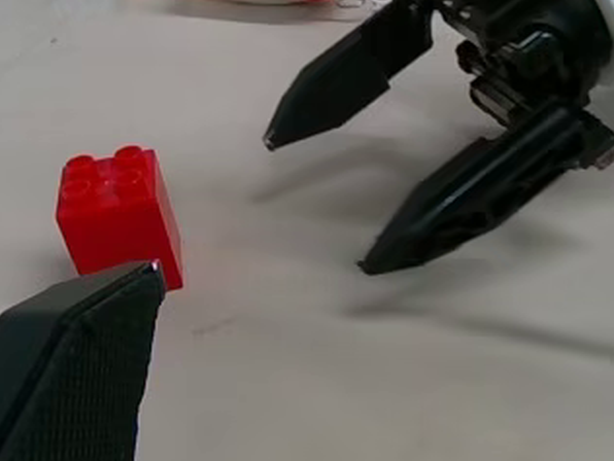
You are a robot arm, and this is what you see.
the point at [395, 160] vs the point at [385, 304] nearer: The point at [385, 304].
the point at [455, 170] depth: 22 centimeters.
depth reading for the point at [119, 399]: 9 centimeters.
viewer distance to the point at [500, 76]: 24 centimeters.
the point at [572, 142] depth (from camera): 22 centimeters.
Euclidean distance the point at [494, 189] to the point at [395, 160]: 8 centimeters.
